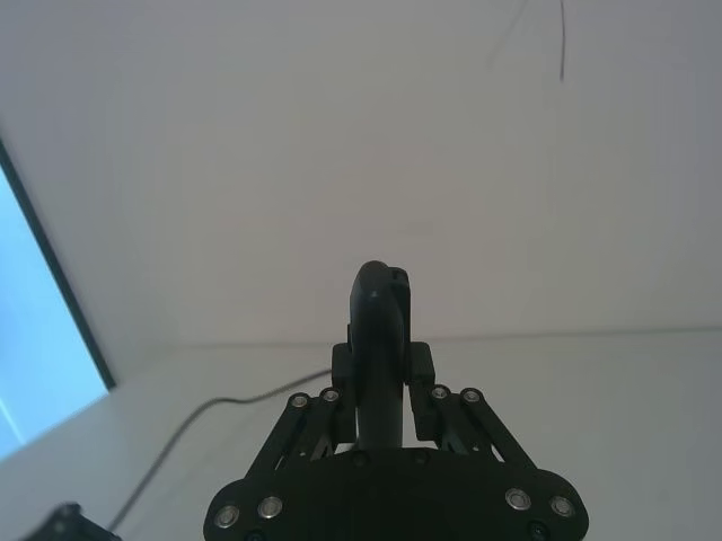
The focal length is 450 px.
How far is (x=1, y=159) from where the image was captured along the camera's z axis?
0.982 m

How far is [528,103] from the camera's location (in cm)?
59.4

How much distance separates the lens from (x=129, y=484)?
556 millimetres

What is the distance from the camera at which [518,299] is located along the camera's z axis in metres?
0.703

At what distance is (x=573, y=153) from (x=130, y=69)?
750 mm

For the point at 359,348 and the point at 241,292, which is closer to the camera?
the point at 359,348

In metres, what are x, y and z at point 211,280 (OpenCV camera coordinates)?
(-0.311, 0.020, 0.909)

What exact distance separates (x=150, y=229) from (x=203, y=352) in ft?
0.911

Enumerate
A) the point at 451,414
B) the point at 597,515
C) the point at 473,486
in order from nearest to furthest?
the point at 473,486, the point at 451,414, the point at 597,515

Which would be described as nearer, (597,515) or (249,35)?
(597,515)

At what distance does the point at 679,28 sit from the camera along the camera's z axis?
511mm

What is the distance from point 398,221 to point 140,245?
57.6 centimetres

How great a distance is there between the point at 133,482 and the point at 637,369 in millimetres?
652

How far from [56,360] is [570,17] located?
1471 mm

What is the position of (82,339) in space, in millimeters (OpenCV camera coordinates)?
(-756, 187, 1185)

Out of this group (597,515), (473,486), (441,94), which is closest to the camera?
(473,486)

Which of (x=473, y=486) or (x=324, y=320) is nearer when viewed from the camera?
(x=473, y=486)

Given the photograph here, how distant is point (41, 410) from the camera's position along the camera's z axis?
4.612 feet

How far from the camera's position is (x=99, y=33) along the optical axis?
2.540 feet

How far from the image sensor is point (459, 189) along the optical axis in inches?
26.31

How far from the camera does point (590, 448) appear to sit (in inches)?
17.62

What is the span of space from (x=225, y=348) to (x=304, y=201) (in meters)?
0.344

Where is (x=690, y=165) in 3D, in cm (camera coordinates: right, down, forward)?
(41.3, -13.3, 55.3)
